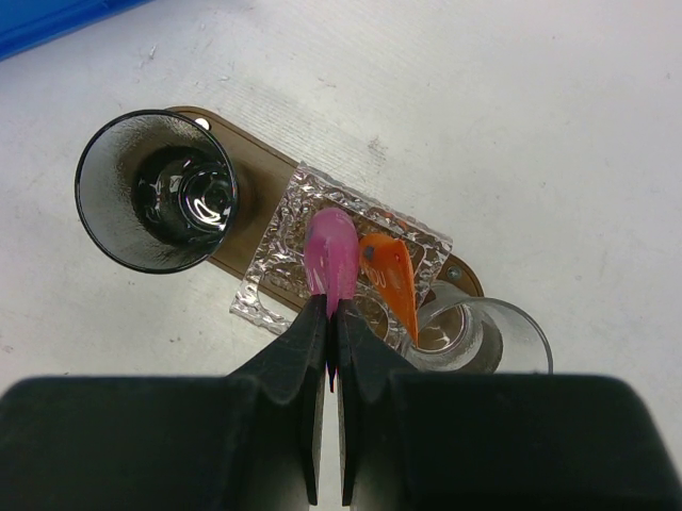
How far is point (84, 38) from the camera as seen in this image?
328mm

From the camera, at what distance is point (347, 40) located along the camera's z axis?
331mm

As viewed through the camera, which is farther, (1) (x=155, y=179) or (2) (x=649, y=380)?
(2) (x=649, y=380)

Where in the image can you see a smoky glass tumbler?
[158,192]

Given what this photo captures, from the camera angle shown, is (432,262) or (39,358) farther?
(39,358)

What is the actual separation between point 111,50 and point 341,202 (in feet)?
0.801

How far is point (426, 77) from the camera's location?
33.5 cm

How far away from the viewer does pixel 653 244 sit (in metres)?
0.352

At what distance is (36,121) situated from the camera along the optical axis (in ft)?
1.100

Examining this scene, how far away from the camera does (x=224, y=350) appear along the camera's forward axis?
1.178 ft

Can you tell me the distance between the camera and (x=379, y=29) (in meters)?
0.330

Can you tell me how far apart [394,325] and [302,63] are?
0.724ft

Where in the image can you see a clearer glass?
(486, 339)

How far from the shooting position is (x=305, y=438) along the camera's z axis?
0.068 metres

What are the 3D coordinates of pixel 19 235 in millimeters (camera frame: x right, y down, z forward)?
(-266, -15, 346)

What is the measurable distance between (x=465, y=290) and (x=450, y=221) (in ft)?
0.194

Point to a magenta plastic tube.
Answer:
(333, 256)

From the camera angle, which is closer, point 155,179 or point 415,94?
point 155,179

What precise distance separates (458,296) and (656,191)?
23.5 centimetres

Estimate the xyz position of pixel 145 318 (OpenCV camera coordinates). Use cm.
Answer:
(-16.4, 5.5, 35.5)

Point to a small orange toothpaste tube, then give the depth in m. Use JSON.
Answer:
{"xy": [391, 278], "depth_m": 0.198}
